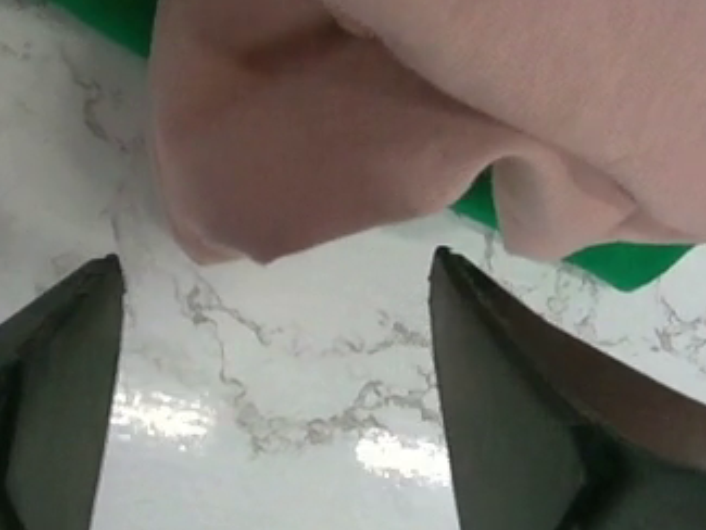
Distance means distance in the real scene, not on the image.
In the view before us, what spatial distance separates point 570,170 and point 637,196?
0.66 inches

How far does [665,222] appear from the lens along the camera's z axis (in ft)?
0.579

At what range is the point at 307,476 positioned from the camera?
21.9 cm

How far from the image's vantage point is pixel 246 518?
0.212m

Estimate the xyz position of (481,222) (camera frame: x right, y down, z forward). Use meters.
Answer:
(0.033, -0.012, 0.228)

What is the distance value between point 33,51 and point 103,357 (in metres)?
0.065

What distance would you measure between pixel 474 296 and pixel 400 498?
13.0 cm

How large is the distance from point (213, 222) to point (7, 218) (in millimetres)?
44

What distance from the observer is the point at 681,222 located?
175 millimetres

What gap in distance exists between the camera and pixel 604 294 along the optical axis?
262mm

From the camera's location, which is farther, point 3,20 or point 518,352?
point 3,20

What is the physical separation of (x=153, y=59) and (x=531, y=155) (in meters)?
0.068

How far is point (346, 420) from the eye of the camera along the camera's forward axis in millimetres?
221

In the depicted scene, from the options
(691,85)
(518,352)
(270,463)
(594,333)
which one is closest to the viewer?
(518,352)

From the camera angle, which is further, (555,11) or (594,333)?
(594,333)

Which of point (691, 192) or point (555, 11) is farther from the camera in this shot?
point (691, 192)

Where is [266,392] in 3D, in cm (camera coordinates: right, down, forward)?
(-2.1, 3.0, 20.6)

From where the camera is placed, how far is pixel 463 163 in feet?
0.454

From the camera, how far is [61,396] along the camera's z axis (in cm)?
10.6

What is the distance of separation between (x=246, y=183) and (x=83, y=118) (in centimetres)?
4.3

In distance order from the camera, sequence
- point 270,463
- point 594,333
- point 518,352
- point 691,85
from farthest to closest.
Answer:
point 594,333, point 270,463, point 691,85, point 518,352

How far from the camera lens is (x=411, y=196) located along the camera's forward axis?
140 millimetres

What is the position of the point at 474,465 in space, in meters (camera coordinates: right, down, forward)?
(0.016, 0.027, 0.119)
